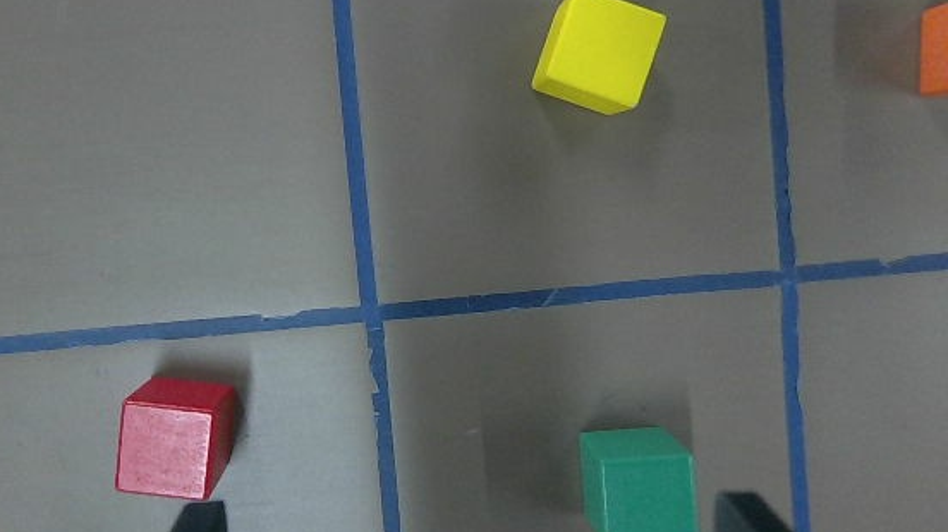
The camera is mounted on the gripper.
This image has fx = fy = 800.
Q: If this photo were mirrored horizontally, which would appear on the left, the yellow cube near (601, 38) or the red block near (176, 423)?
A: The yellow cube.
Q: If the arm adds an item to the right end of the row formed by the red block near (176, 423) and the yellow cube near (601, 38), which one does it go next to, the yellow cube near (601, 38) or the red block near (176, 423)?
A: The yellow cube.
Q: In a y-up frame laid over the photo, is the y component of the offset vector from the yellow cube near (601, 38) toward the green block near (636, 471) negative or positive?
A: Negative.
